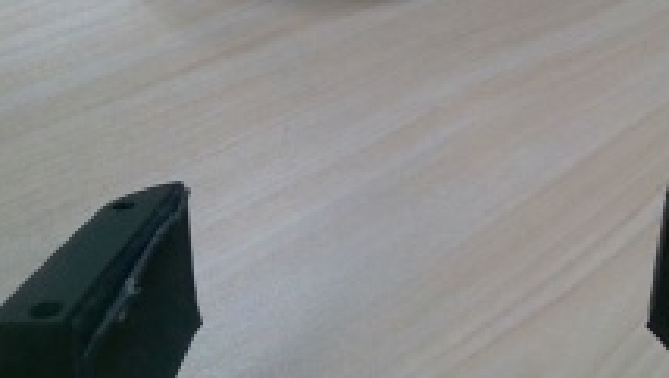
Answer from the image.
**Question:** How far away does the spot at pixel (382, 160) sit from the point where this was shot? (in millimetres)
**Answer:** 190 millimetres

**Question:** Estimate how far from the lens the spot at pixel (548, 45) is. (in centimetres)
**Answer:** 23.4 centimetres

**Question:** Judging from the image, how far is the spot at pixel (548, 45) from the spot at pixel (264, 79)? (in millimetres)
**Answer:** 104 millimetres

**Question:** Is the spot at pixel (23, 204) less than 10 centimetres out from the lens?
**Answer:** no

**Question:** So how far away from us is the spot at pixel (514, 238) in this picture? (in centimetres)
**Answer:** 18.6 centimetres

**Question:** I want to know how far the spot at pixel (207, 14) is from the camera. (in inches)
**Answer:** 8.0 inches

